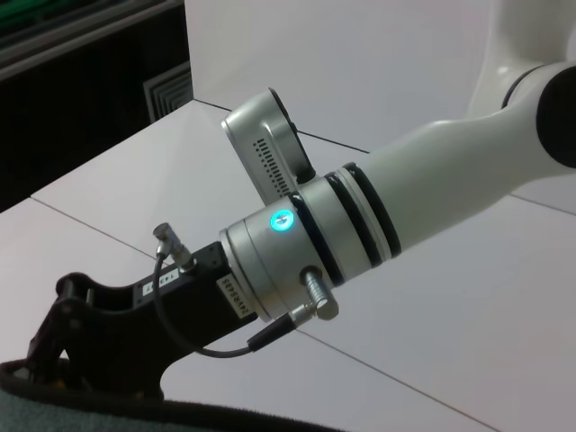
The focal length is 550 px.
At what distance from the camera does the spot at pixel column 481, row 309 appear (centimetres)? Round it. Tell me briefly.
59 cm or so.

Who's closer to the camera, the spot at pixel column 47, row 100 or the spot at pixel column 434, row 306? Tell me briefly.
The spot at pixel column 434, row 306, I think.

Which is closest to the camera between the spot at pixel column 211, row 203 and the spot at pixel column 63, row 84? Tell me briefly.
The closer one is the spot at pixel column 211, row 203.

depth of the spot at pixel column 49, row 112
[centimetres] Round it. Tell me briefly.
166 cm.

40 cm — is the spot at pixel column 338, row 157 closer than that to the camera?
No

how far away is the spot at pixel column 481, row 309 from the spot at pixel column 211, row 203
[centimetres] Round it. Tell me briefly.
roughly 36 cm

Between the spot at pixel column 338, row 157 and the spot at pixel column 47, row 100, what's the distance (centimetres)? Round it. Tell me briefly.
It's about 116 cm.

